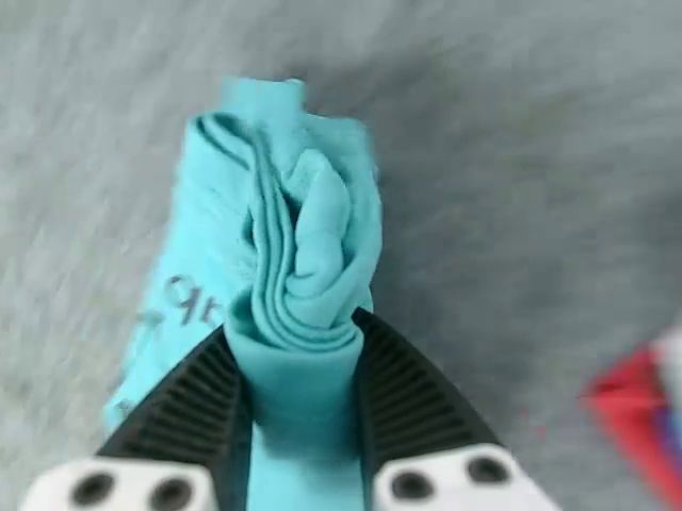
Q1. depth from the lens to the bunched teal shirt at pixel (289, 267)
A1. 111 millimeters

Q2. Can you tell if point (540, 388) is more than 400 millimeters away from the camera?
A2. no

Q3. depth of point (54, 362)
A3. 245 millimeters

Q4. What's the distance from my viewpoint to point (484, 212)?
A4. 184 millimeters

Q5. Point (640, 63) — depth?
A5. 167 millimeters

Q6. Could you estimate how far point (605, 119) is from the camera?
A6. 171 millimeters

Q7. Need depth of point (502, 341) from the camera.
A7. 190 millimeters

